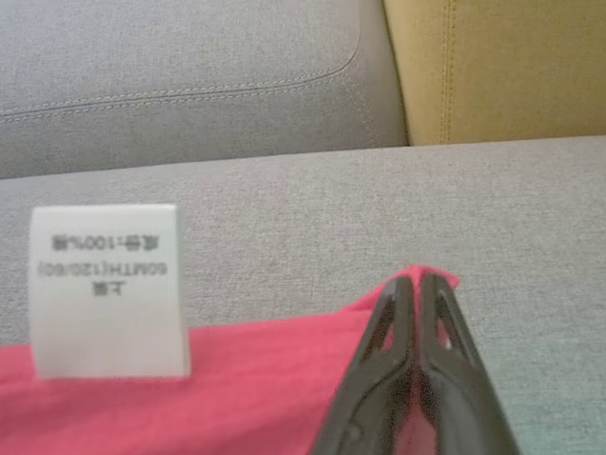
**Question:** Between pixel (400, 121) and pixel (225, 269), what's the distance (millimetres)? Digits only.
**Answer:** 307

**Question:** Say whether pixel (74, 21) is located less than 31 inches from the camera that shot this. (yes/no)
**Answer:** Yes

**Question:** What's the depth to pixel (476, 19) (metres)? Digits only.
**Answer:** 0.318

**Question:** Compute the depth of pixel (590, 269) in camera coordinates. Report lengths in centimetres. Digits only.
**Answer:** 17.9

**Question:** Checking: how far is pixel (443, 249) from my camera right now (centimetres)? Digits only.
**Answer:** 20.2

